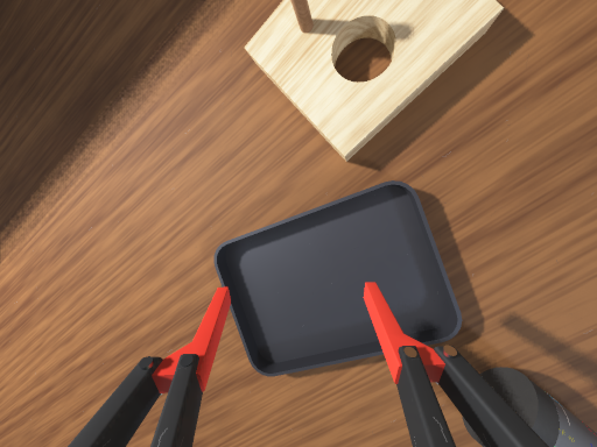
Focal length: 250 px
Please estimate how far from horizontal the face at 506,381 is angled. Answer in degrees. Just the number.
90

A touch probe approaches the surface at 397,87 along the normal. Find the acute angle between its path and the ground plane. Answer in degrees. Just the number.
90

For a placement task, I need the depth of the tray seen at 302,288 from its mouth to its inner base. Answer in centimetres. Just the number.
1.6

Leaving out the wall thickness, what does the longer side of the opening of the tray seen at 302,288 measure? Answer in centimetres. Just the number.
18.1

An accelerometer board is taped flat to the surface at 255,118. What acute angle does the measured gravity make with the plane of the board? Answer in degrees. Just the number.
90

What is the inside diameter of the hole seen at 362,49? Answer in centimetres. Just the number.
4.6

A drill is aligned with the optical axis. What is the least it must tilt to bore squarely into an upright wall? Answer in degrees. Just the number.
76

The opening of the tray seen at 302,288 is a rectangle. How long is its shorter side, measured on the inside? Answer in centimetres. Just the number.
12.7

